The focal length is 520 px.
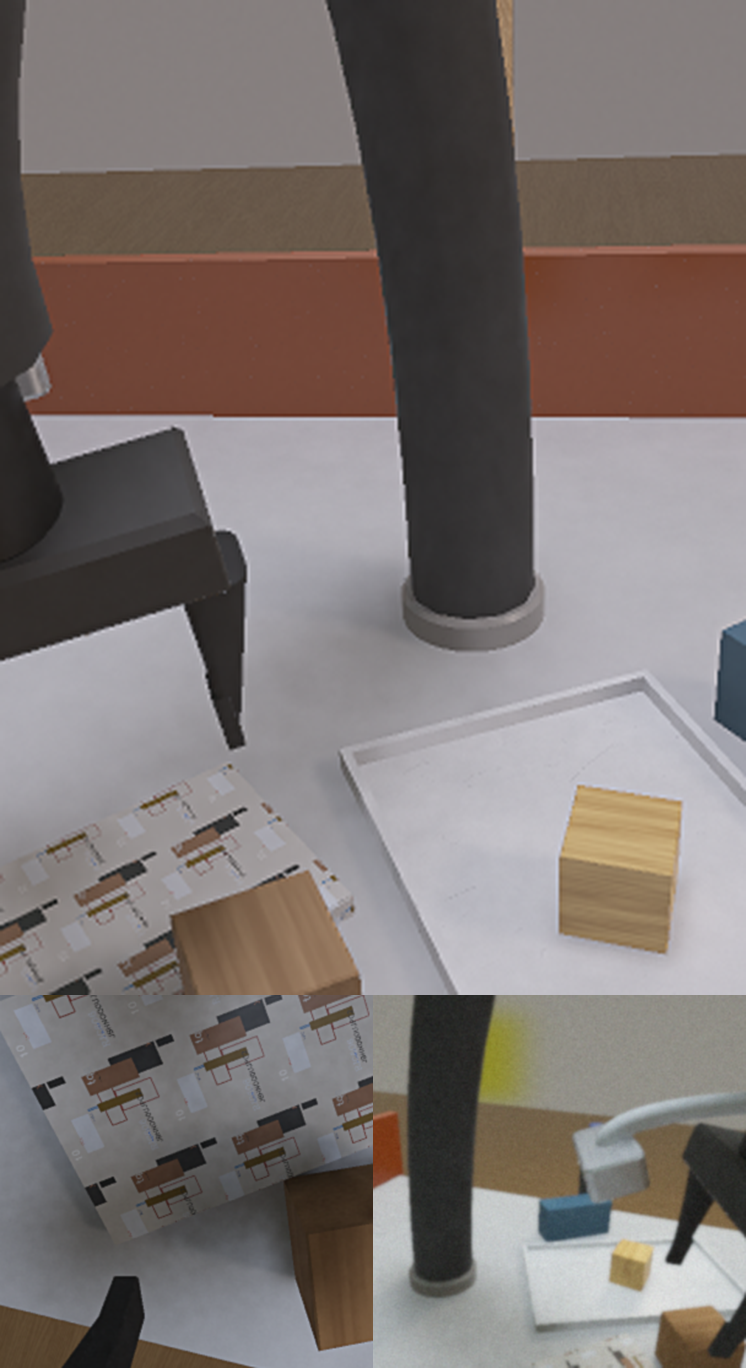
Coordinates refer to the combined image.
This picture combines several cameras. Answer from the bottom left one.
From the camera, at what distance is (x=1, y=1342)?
3.879ft

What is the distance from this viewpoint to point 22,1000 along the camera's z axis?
22.3 cm

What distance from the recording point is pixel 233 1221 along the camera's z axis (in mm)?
273

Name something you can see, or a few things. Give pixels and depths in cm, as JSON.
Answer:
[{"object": "book", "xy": [233, 1050], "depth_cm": 22.8}, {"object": "cube", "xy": [368, 1253], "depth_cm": 21.0}]

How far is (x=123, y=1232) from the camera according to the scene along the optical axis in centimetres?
26.2
